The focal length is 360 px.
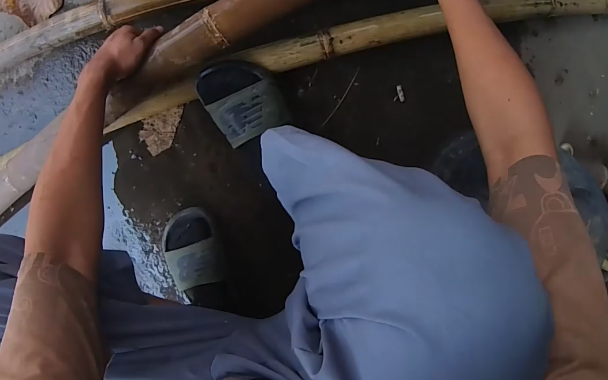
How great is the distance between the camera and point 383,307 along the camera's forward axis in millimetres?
147

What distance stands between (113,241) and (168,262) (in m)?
0.126

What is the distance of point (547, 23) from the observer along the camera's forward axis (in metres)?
0.659

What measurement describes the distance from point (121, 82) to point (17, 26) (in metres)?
0.386

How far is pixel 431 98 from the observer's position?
666 millimetres

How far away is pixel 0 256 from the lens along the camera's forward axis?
27.7cm

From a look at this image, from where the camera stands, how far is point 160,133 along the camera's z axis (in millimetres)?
607

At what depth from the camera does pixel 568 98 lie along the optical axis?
0.734 metres

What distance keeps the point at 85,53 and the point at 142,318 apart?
1.641 feet

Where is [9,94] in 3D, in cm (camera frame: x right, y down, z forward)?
(-62.0, -20.6, 54.0)

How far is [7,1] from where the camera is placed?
1.542ft

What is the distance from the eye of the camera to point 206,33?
45.9 cm

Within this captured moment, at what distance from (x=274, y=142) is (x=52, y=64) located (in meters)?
0.554

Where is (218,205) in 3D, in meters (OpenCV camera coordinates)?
(-0.158, 0.029, 0.647)

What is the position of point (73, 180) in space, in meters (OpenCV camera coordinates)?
(-0.245, -0.009, 0.322)

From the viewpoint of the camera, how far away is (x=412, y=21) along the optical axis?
57.2cm

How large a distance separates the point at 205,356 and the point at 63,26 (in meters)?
0.593
